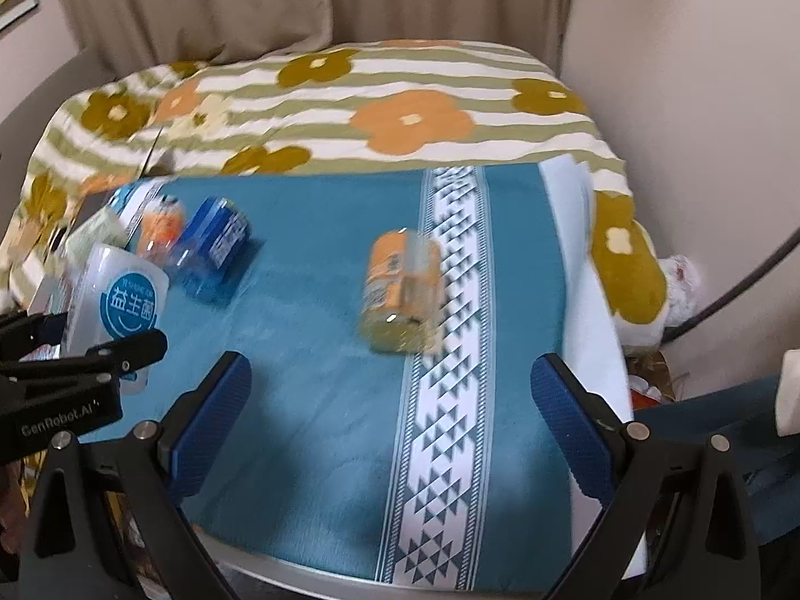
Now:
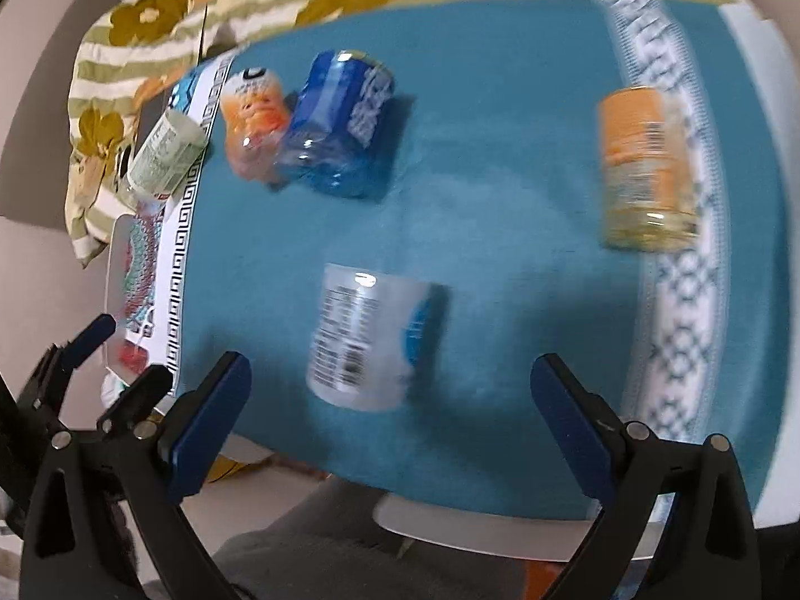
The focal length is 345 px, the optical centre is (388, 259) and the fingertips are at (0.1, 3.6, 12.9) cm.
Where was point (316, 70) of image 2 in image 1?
[203, 208]
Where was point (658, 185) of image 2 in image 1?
[388, 293]
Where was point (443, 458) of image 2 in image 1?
[237, 504]
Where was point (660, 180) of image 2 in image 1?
[389, 289]
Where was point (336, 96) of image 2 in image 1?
[207, 229]
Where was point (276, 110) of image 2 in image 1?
[175, 230]
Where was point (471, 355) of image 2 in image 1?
[258, 423]
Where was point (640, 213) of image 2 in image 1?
[374, 313]
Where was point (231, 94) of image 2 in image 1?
[151, 210]
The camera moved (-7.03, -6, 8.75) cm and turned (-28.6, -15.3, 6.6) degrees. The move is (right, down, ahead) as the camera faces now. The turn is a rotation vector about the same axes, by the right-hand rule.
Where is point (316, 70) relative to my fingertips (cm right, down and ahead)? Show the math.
Same point in image 1: (203, 208)
Lens distortion: too large to triangulate
Depth by eye ≈ 19.6 cm
Right of the camera ≈ -4.7 cm
Down from the camera ≈ -12.3 cm
From the fingertips = (right, down, depth) - fingertips = (-4.7, -12.3, 19.6) - (0.1, 3.6, 12.9) = (-4.8, -15.9, 6.7) cm
Would closing now pinch that exact spot? no
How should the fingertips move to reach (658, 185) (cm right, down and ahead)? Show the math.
Same point in image 1: (388, 293)
Lens distortion: too large to triangulate
Depth by eye ≈ 12.3 cm
Right of the camera ≈ 12.8 cm
Down from the camera ≈ -3.5 cm
From the fingertips = (right, down, depth) - fingertips = (12.8, -3.5, 12.3) - (0.1, 3.6, 12.9) = (12.7, -7.1, -0.6) cm
Would closing now pinch that exact spot? no
